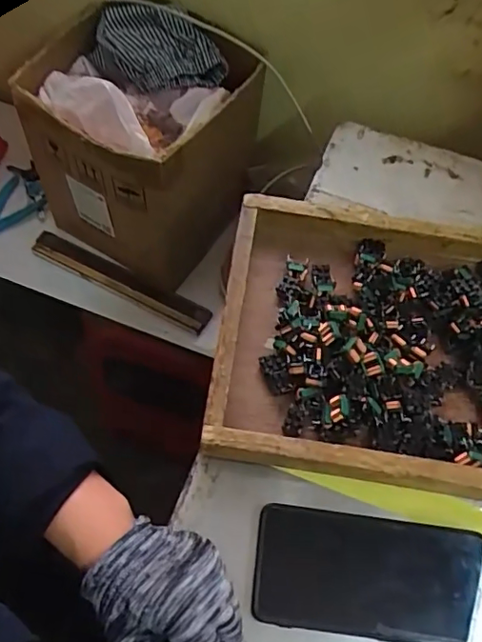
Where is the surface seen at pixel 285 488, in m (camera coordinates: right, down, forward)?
(0.035, 0.132, 0.431)

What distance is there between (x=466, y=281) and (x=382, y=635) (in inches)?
11.46

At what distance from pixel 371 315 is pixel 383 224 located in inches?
3.63

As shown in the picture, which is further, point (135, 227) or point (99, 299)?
point (99, 299)

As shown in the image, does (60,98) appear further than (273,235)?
Yes

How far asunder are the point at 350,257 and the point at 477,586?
11.38 inches

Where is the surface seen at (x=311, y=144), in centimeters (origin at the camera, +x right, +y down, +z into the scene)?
(9.3, -23.6, 73.7)

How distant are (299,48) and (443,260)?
434mm

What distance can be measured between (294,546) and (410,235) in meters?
0.29

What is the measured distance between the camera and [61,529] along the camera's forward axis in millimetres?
353

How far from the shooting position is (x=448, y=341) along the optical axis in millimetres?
463

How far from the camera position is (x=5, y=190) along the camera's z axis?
2.856 feet

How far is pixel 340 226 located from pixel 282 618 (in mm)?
327

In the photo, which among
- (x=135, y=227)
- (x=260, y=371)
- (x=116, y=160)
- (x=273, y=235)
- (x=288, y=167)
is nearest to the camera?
(x=260, y=371)

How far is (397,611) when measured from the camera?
369mm

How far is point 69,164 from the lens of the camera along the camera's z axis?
0.64 meters

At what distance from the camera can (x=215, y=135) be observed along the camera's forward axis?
0.67 meters

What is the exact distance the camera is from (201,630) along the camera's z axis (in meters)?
0.31

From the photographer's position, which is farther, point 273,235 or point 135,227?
point 135,227

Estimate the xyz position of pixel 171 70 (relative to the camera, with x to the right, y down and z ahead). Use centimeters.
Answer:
(-8.4, -30.3, 66.4)

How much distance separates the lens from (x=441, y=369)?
0.46m

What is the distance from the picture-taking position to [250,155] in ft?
2.33

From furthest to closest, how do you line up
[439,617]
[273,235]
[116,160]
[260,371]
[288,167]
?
[288,167] > [116,160] > [273,235] > [260,371] > [439,617]
